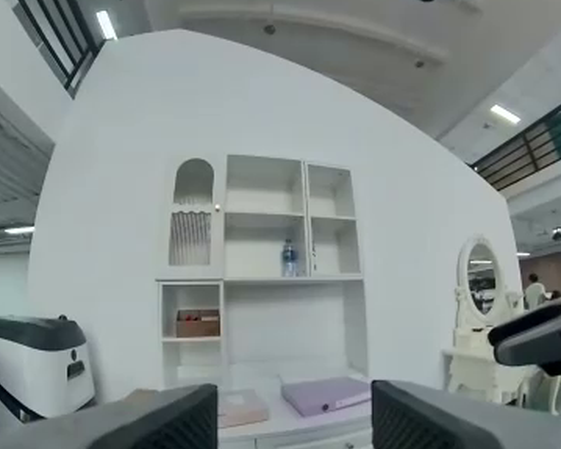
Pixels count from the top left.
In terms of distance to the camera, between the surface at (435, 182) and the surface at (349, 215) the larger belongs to the surface at (435, 182).
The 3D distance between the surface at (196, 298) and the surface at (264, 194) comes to 0.70 m.
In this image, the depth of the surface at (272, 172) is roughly 1.35 m.
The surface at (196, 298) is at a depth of 1.13 m.
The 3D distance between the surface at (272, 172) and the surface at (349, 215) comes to 0.49 m.
